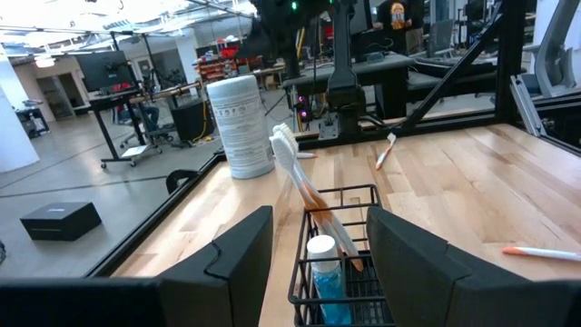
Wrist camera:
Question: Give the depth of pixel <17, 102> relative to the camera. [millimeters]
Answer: 4278mm from the camera.

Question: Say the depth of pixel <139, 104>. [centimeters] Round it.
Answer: 367cm.

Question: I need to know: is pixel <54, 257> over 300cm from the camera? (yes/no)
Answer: no

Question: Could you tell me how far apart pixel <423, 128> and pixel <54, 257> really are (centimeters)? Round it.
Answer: The distance is about 240cm.

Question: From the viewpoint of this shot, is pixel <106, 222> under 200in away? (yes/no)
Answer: yes

